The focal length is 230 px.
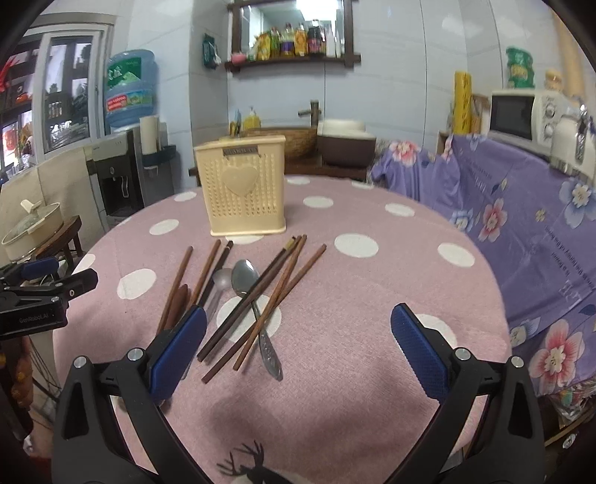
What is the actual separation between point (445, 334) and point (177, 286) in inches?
12.48

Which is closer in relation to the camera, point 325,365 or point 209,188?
point 325,365

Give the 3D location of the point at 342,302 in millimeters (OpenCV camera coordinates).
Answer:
(49, 67, 243)

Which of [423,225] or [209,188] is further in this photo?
[423,225]

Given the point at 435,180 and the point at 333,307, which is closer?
the point at 333,307

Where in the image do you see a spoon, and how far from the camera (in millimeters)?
(247, 283), 259 millimeters

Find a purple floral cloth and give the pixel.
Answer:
(521,223)

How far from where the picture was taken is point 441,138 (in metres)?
1.04

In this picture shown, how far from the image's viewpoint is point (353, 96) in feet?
3.48

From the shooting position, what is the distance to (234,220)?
36.9cm

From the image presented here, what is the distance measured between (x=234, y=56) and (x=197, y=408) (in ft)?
4.75

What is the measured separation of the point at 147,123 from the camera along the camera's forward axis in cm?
70.2

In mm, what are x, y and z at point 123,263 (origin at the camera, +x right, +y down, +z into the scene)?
(-292, 38, 301)

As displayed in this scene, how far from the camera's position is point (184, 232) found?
1.295 ft

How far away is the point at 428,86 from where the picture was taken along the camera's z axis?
3.039ft

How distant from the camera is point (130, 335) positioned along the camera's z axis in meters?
0.19

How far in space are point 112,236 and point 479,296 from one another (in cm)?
67.8

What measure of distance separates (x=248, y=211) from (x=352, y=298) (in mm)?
214

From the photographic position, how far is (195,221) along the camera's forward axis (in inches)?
17.19

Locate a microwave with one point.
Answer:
(521, 115)
